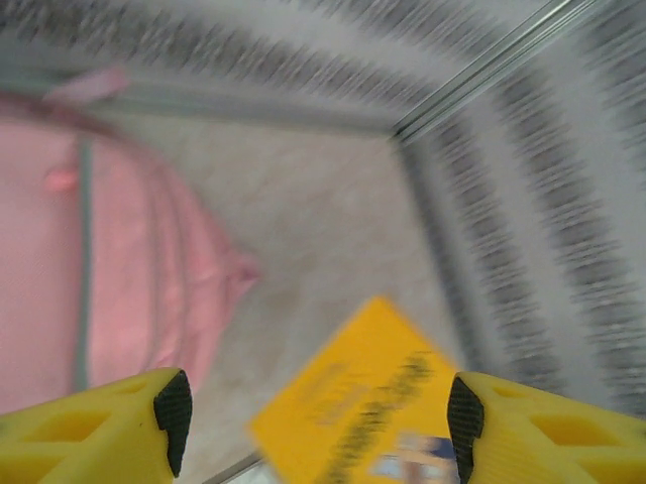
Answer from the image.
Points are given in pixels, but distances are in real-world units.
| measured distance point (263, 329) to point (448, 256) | 41.7 centimeters. |
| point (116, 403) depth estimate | 7.3 centimeters. |
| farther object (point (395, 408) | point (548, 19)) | Point (548, 19). |
